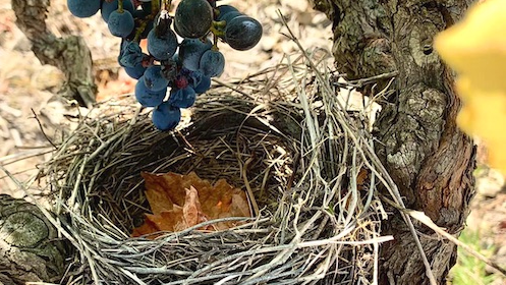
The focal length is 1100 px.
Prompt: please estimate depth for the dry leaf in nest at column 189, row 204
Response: Roughly 18.7 inches from the viewpoint.

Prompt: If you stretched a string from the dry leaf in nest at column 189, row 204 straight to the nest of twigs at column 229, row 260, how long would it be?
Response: Straight line: 2.0 inches.

